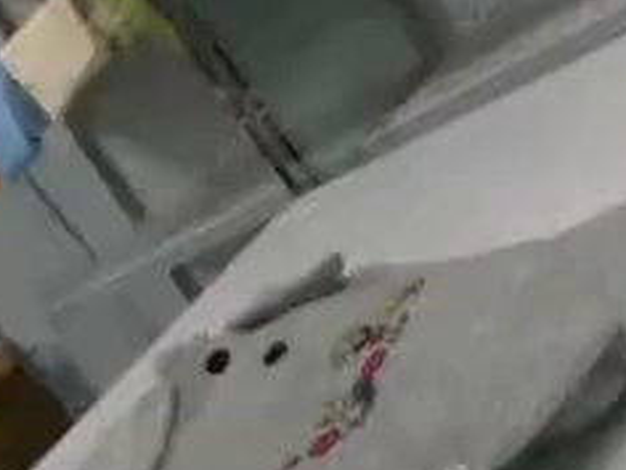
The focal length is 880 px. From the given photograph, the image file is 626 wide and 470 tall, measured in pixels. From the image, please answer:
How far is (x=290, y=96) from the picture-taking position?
1223 mm

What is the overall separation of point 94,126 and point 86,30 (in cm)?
69.0

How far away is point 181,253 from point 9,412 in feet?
5.561

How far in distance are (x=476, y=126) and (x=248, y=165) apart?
45.86 inches

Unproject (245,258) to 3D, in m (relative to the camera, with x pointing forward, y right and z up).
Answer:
(0.794, -0.056, -0.022)

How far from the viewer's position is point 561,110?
547 millimetres

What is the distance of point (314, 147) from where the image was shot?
48.17 inches

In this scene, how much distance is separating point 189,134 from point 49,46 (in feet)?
1.680

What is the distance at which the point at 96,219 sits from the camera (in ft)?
7.275

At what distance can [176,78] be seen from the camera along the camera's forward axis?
6.248ft

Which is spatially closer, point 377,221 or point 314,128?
point 377,221

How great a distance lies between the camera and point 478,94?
1.117 meters

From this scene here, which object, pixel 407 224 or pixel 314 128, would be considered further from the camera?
pixel 314 128

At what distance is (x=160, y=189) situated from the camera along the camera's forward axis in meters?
2.115

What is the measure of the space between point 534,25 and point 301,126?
349mm

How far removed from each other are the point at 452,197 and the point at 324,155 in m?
0.695

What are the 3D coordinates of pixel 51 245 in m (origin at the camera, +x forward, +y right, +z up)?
(2.157, -0.591, -0.030)

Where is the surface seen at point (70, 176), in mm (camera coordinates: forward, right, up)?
(2230, -564, 133)

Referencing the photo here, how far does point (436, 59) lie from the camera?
1.471m

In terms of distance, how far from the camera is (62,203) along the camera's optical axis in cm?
230.2
